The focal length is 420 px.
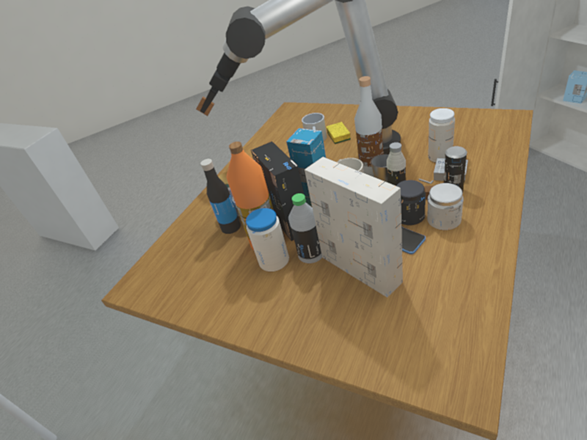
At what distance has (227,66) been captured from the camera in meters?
1.153

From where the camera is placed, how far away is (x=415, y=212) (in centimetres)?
106.1

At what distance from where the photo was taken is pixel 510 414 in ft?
4.237

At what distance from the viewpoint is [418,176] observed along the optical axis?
49.14 inches

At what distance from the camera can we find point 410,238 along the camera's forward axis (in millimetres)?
1051

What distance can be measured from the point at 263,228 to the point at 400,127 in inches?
29.97

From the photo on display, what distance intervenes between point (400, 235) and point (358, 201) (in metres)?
0.128

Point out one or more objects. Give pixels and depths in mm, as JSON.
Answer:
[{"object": "bottle", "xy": [304, 230], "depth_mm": 989}, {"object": "sponge", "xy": [338, 133], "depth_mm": 1473}, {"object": "jar", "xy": [412, 202], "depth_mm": 1042}]

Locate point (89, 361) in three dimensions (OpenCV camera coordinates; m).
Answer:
(-0.857, 0.595, 1.744)

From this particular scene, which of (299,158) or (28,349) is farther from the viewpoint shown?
(28,349)

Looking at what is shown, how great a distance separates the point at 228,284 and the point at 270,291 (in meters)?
0.118

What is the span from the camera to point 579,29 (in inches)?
74.24

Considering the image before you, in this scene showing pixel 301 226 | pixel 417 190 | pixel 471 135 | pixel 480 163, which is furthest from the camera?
pixel 471 135

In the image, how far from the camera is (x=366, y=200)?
79.0 centimetres

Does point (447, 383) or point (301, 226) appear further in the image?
point (301, 226)

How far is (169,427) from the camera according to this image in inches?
57.63

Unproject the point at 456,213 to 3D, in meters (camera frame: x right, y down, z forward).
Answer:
(0.402, -0.015, 1.024)

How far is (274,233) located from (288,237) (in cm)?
16.2
